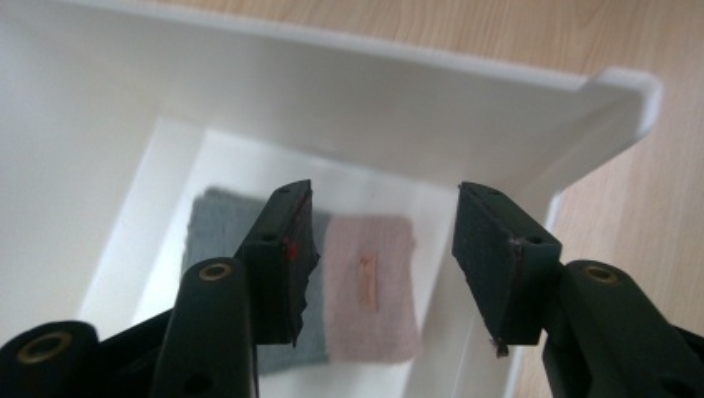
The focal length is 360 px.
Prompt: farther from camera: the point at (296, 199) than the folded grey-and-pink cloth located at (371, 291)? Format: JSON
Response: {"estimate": false}

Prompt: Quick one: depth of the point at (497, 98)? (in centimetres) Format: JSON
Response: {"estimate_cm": 12.6}

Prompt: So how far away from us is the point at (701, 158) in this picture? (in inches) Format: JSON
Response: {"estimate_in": 8.7}

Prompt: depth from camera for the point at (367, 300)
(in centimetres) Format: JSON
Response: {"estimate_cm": 21.8}

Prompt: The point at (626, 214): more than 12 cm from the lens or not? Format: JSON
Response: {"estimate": true}

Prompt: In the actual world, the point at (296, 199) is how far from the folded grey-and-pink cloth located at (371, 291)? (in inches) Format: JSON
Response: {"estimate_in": 5.4}

